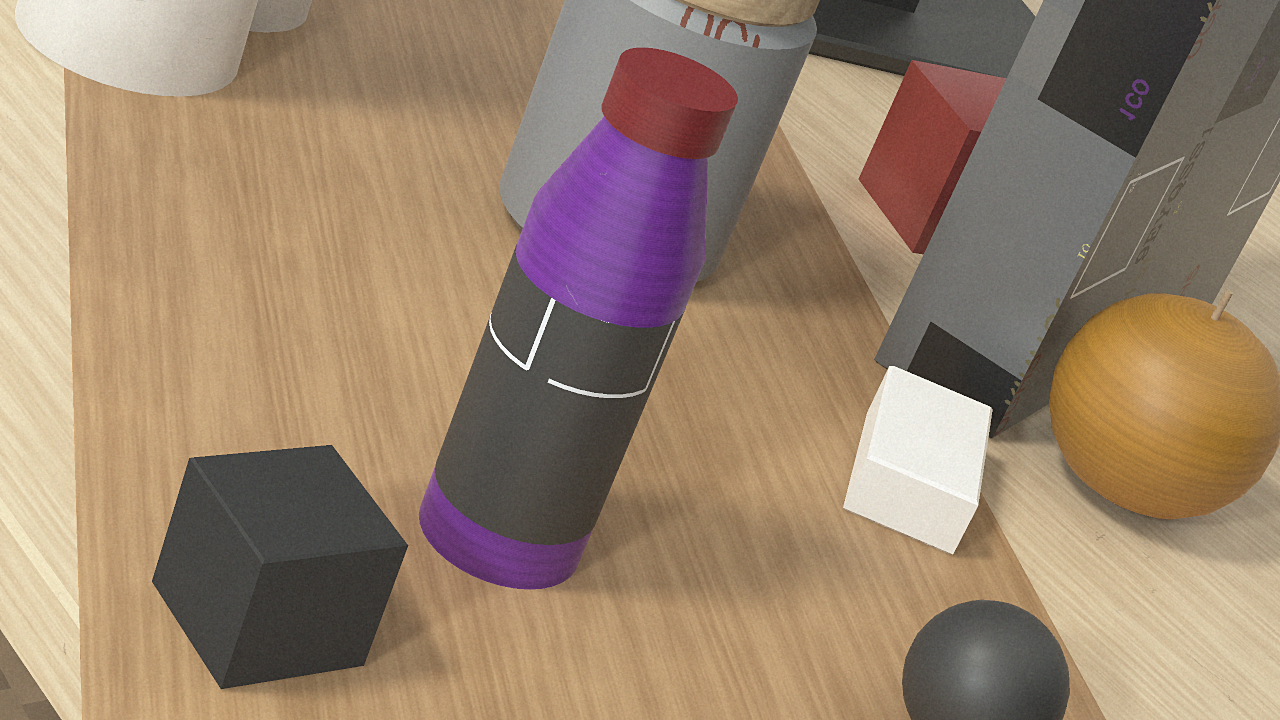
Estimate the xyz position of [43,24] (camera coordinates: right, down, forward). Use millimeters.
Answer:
(-194, -109, 746)

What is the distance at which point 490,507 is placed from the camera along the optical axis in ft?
1.908

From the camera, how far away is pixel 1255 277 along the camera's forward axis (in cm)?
95.5

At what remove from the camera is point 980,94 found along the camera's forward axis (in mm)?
866

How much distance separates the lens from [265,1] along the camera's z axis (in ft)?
2.670

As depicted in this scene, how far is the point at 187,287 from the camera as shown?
0.661m

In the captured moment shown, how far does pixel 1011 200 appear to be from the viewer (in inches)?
28.62

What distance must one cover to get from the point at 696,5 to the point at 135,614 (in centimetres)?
27.2

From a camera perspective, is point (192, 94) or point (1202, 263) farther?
point (1202, 263)

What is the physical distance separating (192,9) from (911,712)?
1.089 feet

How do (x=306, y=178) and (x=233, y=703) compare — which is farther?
(x=306, y=178)

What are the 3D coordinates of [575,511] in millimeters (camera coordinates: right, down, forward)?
(-16, 39, 585)

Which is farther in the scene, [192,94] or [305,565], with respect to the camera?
[192,94]

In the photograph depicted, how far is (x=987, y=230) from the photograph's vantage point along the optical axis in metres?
0.734

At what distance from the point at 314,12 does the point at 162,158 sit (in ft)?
0.492

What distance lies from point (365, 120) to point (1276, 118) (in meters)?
0.323

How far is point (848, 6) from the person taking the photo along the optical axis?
3.380 feet

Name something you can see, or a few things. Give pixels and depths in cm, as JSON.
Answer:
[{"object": "bottle", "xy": [580, 329], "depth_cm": 55.4}]
